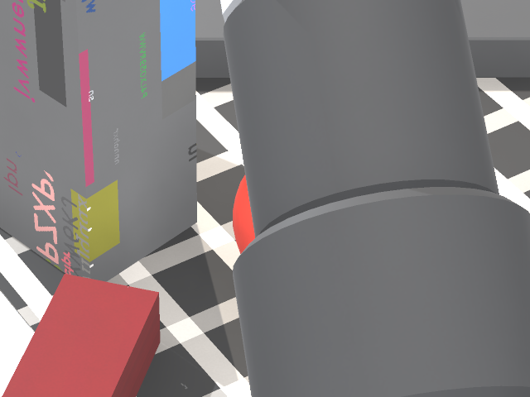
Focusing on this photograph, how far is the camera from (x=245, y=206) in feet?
2.622

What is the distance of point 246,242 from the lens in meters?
0.800

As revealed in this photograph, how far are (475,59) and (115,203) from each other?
0.199 meters

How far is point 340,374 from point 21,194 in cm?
41.7

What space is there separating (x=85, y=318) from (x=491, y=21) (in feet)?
0.831

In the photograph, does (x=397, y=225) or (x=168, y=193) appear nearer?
(x=397, y=225)

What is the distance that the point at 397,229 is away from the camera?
1.418ft

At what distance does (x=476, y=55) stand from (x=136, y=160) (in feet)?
0.623

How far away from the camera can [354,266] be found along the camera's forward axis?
431mm

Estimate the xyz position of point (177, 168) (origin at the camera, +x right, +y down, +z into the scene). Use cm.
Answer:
(-3.4, -1.2, 82.8)

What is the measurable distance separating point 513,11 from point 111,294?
0.824 ft

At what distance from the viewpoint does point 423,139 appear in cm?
44.7

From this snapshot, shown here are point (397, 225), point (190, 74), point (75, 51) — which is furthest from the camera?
point (190, 74)

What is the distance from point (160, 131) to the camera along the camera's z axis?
0.808 metres

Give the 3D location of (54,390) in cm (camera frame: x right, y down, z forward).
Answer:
(-7.4, 6.8, 74.9)

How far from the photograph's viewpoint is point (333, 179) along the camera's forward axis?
0.445 m

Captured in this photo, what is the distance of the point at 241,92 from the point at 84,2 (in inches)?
11.02

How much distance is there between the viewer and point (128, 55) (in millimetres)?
772

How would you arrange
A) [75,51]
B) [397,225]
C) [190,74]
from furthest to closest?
1. [190,74]
2. [75,51]
3. [397,225]

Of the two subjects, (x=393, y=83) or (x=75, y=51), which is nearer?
(x=393, y=83)

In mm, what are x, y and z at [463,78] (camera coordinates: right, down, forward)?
(43, -26, 463)

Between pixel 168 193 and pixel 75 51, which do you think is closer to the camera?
pixel 75 51

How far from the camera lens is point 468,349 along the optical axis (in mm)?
425
